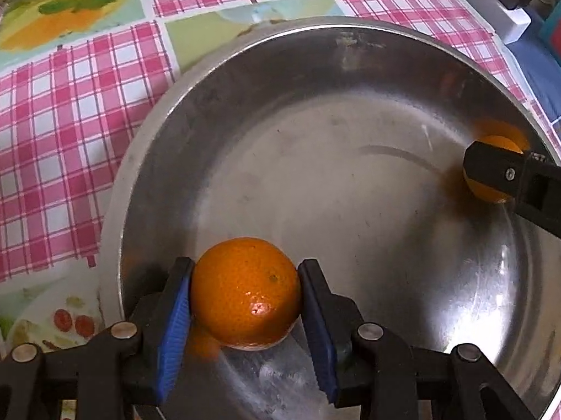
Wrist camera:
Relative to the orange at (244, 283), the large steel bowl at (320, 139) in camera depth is farther.
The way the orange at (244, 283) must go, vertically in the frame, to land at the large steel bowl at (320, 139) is up.
